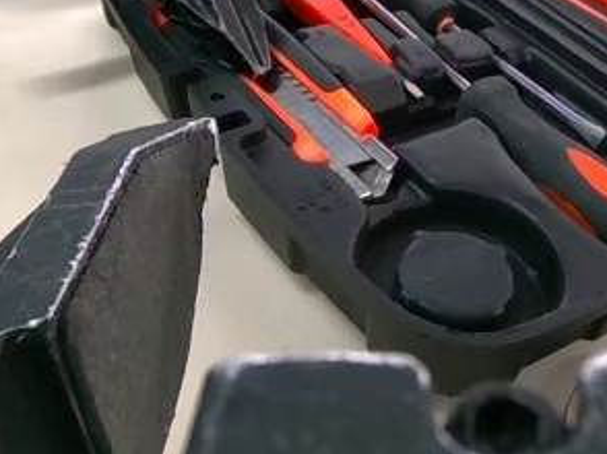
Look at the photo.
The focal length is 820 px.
- depth at the point at (560, 1): 12.2 inches
- the point at (385, 40) distance from lens: 11.7 inches
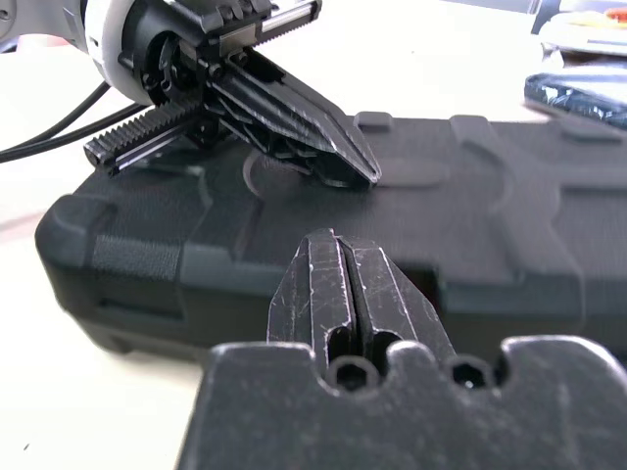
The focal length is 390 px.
- depth at the point at (474, 134): 6.7 inches
- the point at (574, 173) distance from lens: 5.9 inches
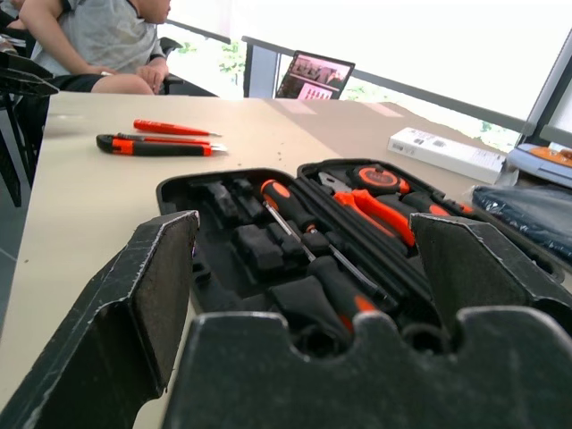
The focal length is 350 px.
- depth at the point at (141, 307): 2.4 inches
- the point at (460, 199) distance from lens: 17.7 inches
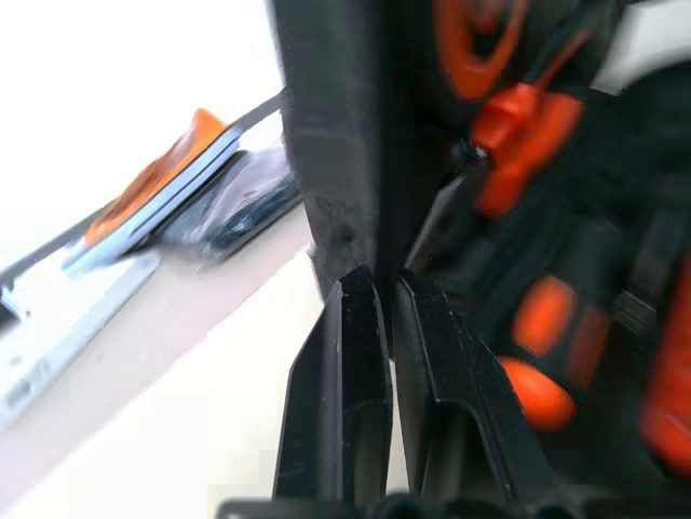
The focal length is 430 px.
- depth at the point at (61, 243): 25.8 inches
- the point at (178, 195) distance from lens: 18.0 inches
